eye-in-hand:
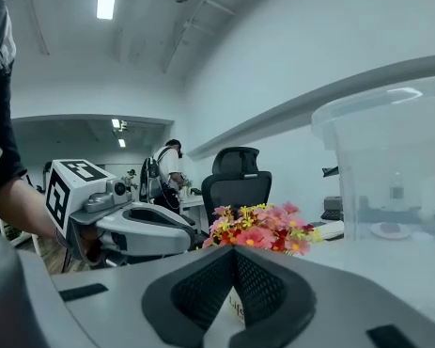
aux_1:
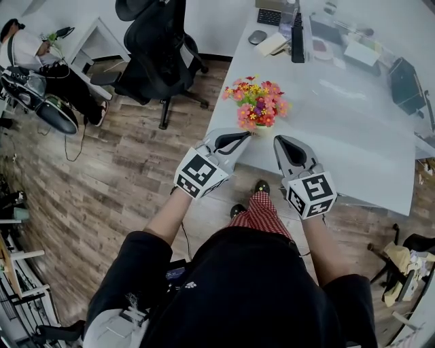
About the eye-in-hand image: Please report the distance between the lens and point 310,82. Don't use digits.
Sixty-eight centimetres.
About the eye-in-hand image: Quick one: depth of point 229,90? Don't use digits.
One hundred forty centimetres.
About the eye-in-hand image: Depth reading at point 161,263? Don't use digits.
Eight centimetres.
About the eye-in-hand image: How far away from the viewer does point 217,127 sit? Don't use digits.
One hundred sixty-three centimetres.
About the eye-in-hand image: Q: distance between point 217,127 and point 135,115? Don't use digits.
One hundred sixty-two centimetres.
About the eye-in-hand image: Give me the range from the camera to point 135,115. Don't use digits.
Two hundred twenty-four centimetres.
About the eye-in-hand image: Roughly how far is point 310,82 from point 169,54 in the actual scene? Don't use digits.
Two hundred fifty-seven centimetres.
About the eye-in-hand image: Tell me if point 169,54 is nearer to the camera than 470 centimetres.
Yes.
